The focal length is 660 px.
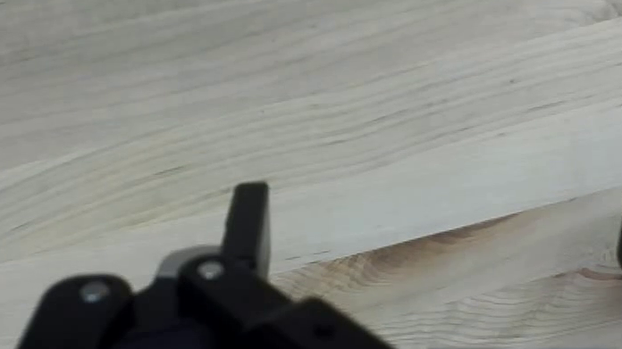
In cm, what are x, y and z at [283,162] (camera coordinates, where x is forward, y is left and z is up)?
(29.4, 1.2, 0.5)

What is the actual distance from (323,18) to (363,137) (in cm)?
5.7

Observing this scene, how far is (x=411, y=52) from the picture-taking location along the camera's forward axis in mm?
278

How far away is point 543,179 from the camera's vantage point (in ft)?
1.025

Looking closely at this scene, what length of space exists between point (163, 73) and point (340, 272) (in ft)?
0.421

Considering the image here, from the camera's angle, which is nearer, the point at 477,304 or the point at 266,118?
the point at 266,118

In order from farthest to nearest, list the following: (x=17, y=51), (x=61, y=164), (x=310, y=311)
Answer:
(x=61, y=164) > (x=17, y=51) > (x=310, y=311)

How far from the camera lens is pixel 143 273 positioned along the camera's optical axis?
310 millimetres

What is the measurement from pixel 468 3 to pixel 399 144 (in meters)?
0.069

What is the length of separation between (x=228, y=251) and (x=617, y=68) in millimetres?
233

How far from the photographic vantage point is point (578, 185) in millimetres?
316

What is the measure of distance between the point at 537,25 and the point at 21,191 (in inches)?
9.21

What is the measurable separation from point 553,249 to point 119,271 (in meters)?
0.212

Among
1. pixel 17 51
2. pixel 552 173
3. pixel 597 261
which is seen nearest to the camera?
pixel 17 51

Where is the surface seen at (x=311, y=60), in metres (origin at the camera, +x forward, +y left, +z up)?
(0.275, 0.000, 0.048)

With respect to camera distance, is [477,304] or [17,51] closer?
[17,51]

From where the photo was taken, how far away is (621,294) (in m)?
0.348

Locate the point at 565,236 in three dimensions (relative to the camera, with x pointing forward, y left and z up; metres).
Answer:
(0.328, -0.127, -0.031)

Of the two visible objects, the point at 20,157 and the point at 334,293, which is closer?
the point at 20,157

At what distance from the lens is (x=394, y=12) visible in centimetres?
27.0

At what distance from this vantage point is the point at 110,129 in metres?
0.278

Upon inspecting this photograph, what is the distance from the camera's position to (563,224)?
12.79 inches

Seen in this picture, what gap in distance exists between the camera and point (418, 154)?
0.299 meters
